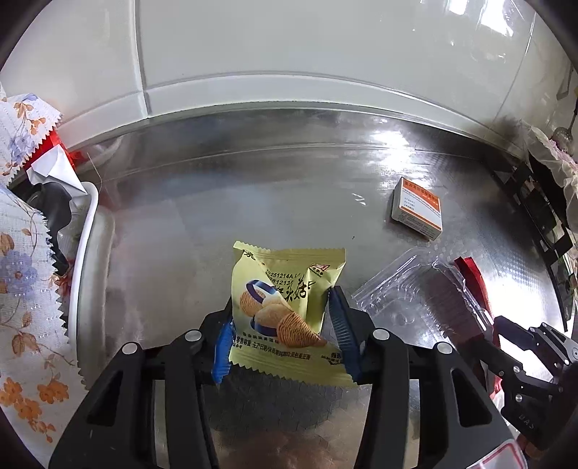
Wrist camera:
<question>Depth to the tiled wall seen at (289, 54), please.</question>
<answer>14.6 cm</answer>
<question>Given the yellow snack packet seen at (285, 307) and the surface at (143, 106), return the one closer to the camera.</question>
<answer>The yellow snack packet seen at (285, 307)</answer>
<question>Is the surface at (298, 317) or the surface at (306, 100) the nearer one?</question>
<answer>The surface at (298, 317)</answer>
<question>Checking: how far is the surface at (431, 85) from my camera right now?</question>
<answer>19.3 cm</answer>
